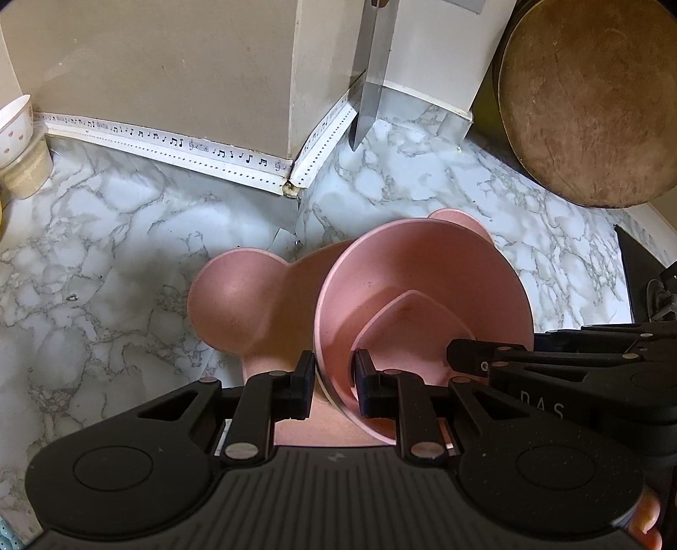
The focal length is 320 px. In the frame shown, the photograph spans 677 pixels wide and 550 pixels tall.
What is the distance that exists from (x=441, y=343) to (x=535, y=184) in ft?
1.292

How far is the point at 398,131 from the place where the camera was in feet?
1.324

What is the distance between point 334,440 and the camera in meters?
0.194

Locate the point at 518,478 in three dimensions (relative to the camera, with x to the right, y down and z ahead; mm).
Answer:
(36, 39, 46)

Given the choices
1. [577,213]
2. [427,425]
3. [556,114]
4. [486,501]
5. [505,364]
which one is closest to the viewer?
[486,501]

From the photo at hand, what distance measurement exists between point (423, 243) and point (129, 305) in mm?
246

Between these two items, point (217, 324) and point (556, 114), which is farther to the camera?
point (556, 114)

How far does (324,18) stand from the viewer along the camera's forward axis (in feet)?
0.530

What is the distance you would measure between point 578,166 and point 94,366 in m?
0.634

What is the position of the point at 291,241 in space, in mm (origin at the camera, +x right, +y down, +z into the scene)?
(-40, -37, 290)

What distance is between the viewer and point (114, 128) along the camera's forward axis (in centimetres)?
25.8

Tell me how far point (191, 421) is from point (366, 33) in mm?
332

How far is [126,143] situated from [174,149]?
0.231 ft

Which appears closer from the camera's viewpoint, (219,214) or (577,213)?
(219,214)

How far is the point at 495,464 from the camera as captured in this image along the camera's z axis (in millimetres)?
51

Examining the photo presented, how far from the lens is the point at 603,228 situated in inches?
15.83

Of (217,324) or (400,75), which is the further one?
(400,75)

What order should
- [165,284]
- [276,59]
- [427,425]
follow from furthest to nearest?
[165,284]
[276,59]
[427,425]

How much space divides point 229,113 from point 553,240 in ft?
1.357

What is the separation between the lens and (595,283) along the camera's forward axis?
0.336m

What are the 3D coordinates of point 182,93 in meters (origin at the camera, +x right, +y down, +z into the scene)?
(-0.124, -0.153, 0.203)

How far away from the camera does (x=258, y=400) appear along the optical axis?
0.267 ft

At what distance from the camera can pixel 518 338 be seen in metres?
0.151
